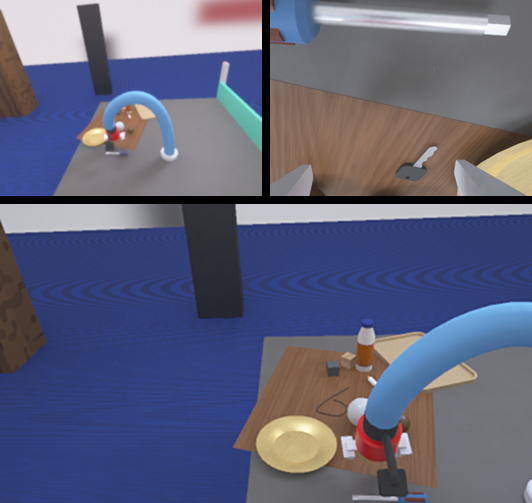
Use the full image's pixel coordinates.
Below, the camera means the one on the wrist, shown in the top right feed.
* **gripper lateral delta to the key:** Right 0.028 m
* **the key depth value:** 0.196 m
